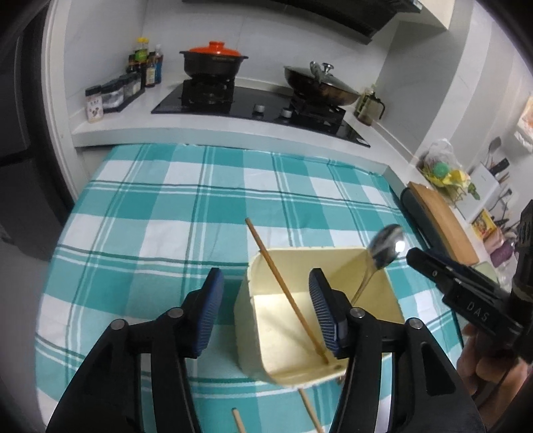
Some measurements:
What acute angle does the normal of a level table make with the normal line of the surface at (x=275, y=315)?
approximately 2°

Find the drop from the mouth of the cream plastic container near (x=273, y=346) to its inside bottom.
approximately 0.12 metres

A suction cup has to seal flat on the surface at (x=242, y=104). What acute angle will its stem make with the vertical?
approximately 1°

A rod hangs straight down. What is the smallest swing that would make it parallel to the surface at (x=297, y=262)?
approximately 6°

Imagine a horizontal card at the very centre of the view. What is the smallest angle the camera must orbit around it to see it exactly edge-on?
approximately 46°

